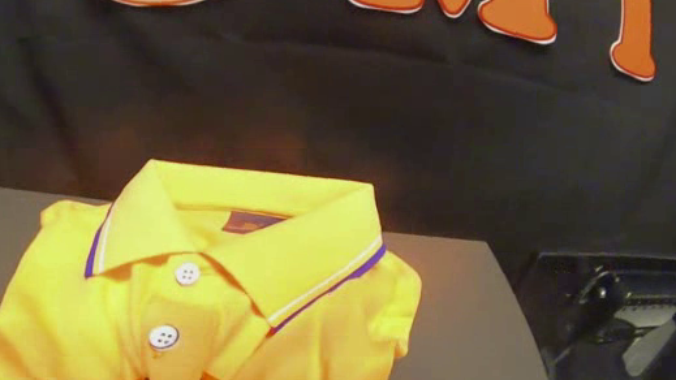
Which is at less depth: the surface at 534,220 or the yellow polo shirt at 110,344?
the yellow polo shirt at 110,344
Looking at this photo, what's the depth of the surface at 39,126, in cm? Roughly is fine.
67 cm
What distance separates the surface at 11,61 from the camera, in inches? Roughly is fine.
23 in
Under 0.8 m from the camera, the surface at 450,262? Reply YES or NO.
YES
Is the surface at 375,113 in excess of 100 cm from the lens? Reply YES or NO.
NO
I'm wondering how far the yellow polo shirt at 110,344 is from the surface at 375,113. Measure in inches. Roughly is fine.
24 in
